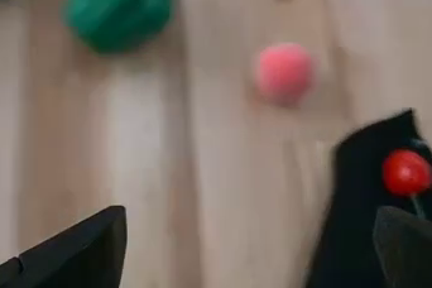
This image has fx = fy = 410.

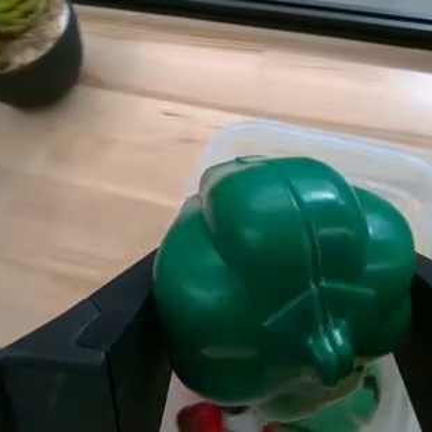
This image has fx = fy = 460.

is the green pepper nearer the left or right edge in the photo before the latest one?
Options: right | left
left
